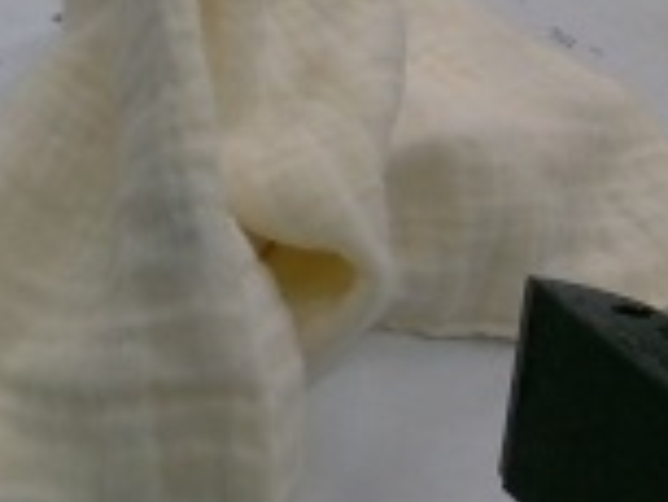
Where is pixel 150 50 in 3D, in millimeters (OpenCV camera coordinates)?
(-30, -33, 152)

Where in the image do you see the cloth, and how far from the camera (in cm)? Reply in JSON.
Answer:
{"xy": [242, 207], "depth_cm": 16.4}

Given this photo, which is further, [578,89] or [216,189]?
[578,89]

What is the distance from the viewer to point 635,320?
0.100m

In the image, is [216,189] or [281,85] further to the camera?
[281,85]

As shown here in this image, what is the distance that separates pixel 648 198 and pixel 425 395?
8.8cm

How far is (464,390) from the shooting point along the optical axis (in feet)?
0.668

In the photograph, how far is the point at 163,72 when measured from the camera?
0.151 meters

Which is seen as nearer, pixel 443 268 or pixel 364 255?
pixel 364 255

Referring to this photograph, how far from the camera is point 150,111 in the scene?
15.0 centimetres

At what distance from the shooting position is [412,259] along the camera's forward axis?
0.655 feet

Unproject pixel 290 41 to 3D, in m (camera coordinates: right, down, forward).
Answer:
(-0.009, -0.040, 0.183)

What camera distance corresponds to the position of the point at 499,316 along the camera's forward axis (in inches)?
8.36

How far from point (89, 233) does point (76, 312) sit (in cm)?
1.5

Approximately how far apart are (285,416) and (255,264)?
0.026 m

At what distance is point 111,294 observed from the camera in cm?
15.6

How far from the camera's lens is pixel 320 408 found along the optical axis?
19.3cm

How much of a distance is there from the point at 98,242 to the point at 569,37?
0.186 m
